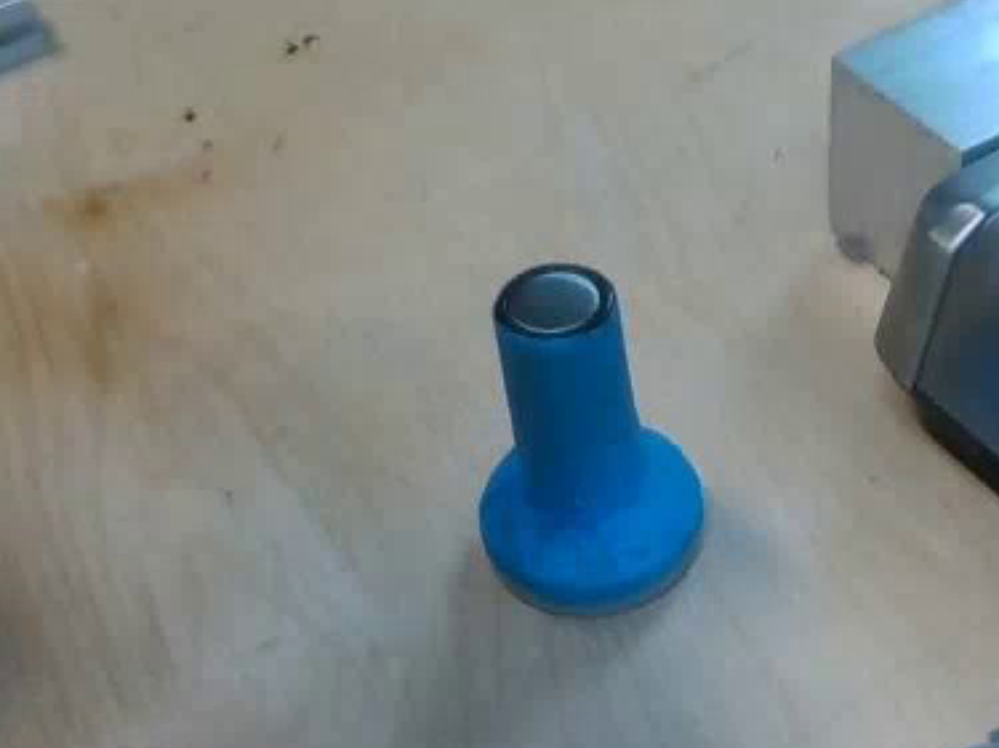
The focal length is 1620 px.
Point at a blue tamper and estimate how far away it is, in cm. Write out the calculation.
Position in the image: (592, 504)
Endpoints: (591, 270), (591, 613)
Apparent span = 613 − 270 = 343 px
Real span ≈ 7.4 cm
Depth = focal length × real span / apparent span = 1620 × 7.4 / 343 = 35.0 cm
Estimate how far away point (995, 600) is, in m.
0.347
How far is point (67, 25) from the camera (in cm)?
55.1
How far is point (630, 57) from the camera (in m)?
0.498
